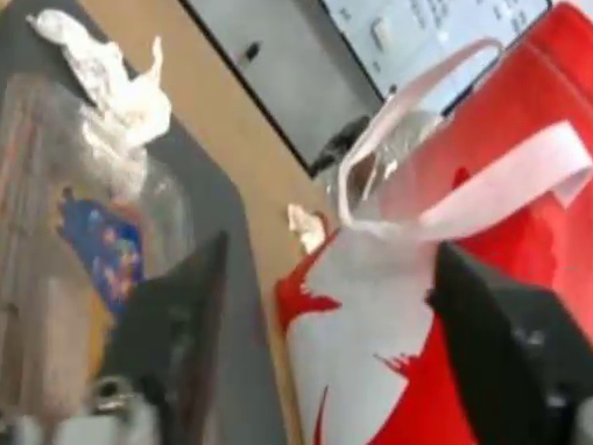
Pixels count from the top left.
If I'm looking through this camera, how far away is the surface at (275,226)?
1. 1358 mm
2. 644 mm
2
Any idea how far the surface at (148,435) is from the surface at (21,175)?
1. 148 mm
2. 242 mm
2
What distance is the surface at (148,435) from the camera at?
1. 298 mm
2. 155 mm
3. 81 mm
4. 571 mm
3
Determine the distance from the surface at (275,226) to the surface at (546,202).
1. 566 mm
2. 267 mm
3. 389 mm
3
